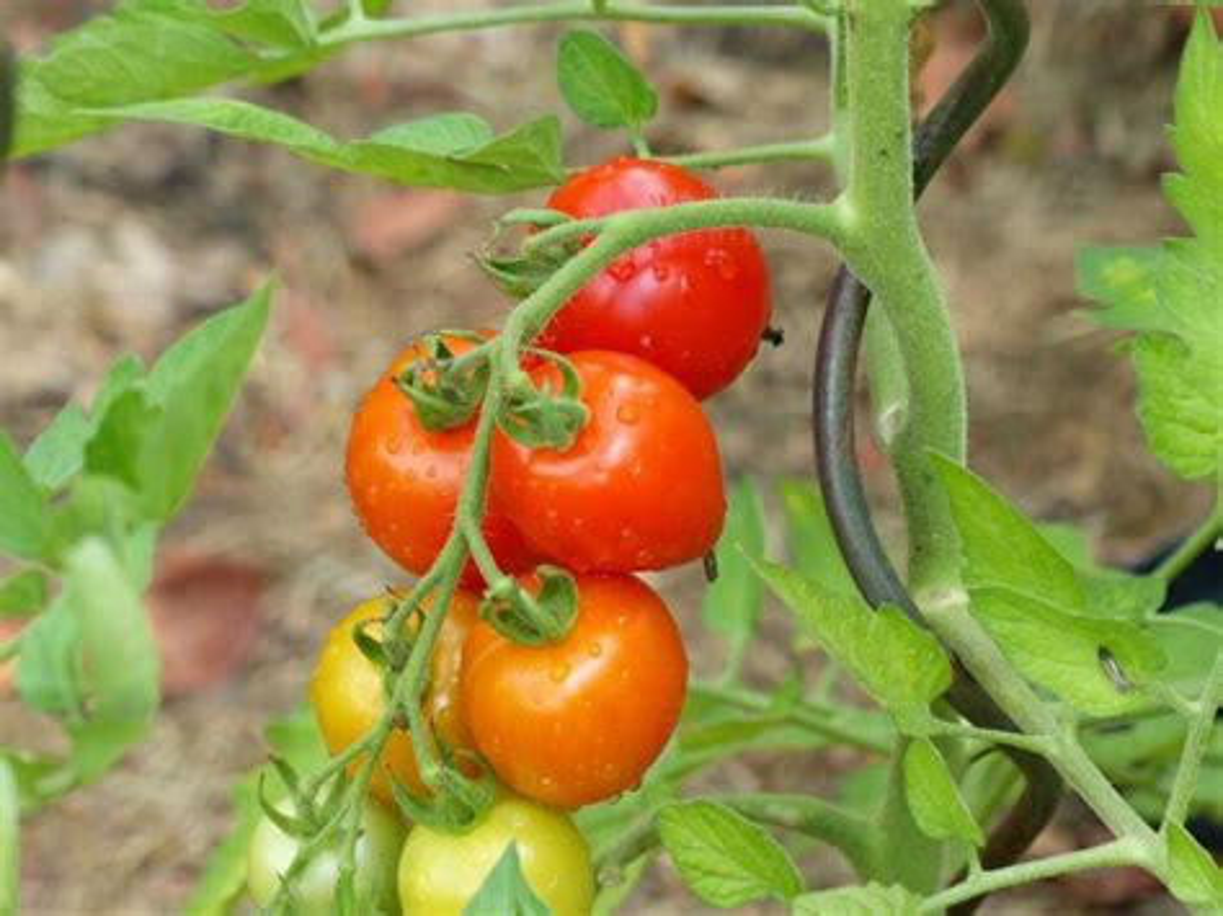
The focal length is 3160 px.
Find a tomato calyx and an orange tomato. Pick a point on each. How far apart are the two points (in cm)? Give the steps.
Tomato calyx: at (450, 790), depth ≈ 52.0 cm
Orange tomato: at (579, 695), depth ≈ 51.9 cm
Gap in the image plane ≈ 2.6 cm
Depth gap = 52.0 - 51.9 = 0.1 cm
Straight-line distance = sqrt(gap in the image plane^2 + depth gap^2) = sqrt(2.6^2 + 0.1^2) = 2.6 cm
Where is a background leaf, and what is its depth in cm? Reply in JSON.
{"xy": [736, 576], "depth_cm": 77.1}
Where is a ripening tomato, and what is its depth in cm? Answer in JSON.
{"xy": [416, 478], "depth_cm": 52.7}
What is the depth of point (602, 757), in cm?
52.6
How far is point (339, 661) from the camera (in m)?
0.547
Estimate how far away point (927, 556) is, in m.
0.578
